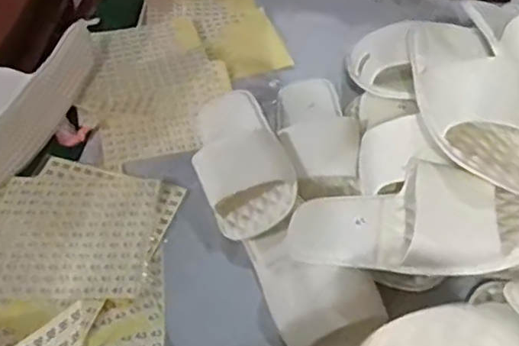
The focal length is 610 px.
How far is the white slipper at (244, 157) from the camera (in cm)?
71.3
